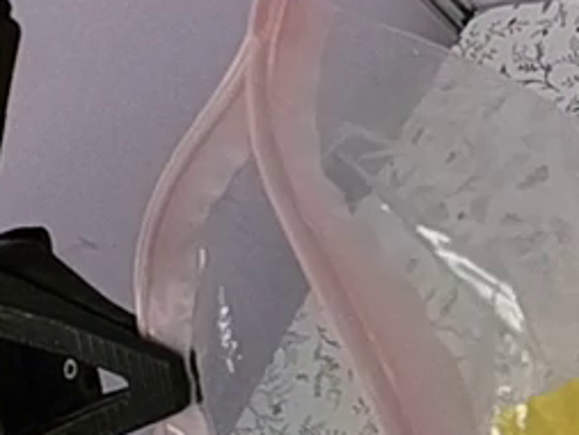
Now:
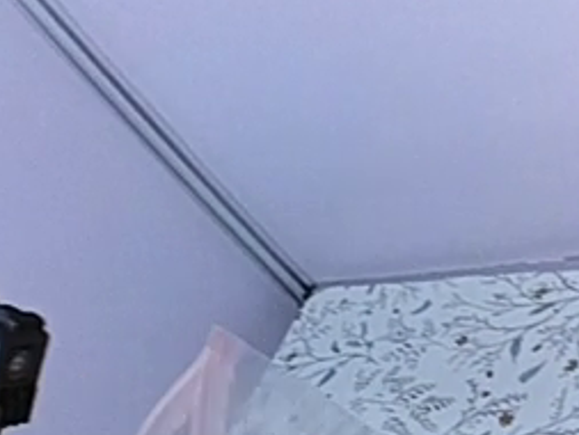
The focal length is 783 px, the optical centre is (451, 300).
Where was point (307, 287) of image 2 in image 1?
[467, 9]
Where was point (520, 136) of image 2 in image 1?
out of view
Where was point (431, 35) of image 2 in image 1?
out of view
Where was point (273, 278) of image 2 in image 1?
out of view
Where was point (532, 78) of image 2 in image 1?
out of view
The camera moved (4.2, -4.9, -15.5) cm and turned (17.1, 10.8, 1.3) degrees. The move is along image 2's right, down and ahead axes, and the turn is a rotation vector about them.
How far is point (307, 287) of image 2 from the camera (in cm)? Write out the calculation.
In image 1: (467, 9)
Lens distortion: too large to triangulate
Depth ≈ 106.3 cm
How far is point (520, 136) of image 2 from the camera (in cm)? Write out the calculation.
In image 1: out of view, so can't triangulate
Depth ≈ 69.2 cm
